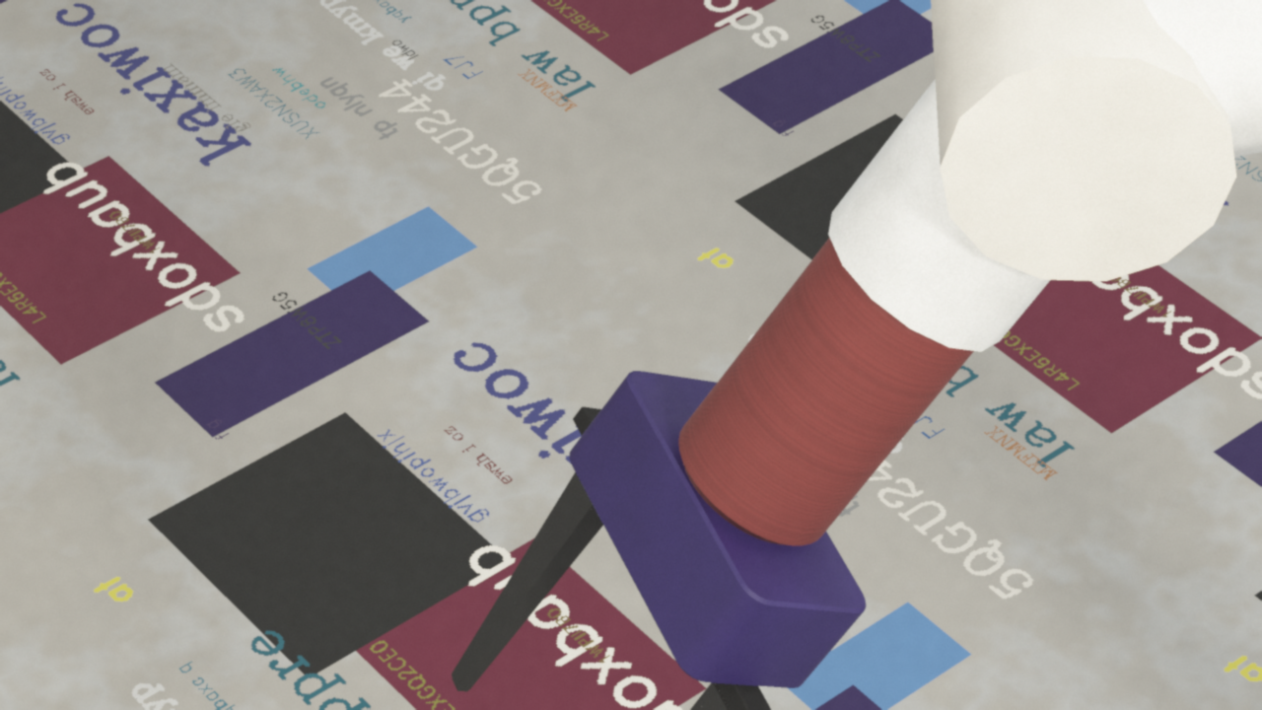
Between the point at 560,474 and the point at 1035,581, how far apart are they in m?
0.20

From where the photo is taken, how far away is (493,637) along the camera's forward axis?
3.140 ft

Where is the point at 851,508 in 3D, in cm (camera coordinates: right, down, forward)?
(9.1, 6.3, 136.6)

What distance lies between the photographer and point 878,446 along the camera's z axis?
856 millimetres

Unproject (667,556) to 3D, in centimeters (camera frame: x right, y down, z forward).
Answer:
(1.0, 5.3, 87.5)

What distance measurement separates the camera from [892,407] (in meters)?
0.85

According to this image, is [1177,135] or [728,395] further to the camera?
[728,395]

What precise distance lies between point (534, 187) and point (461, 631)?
0.903 ft

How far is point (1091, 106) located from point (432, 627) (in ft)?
1.96

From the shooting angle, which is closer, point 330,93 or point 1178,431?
point 1178,431

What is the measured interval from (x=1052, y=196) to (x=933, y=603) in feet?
1.81

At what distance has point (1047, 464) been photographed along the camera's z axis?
138.5 centimetres

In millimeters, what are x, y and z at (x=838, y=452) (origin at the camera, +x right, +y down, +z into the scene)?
(53, 25, 852)

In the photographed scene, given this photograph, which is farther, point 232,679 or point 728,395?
point 232,679

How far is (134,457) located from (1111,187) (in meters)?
0.68

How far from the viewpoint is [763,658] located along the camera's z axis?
0.87m

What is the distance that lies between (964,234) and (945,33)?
4.9 cm

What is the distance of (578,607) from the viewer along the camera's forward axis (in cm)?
132.5

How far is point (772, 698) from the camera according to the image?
50.79 inches

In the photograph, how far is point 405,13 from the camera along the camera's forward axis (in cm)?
161.5

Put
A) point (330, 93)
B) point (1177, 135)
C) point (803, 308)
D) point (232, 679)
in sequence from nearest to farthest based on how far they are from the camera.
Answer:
point (1177, 135), point (803, 308), point (232, 679), point (330, 93)

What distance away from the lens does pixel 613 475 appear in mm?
895

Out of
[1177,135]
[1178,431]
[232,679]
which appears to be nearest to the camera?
[1177,135]
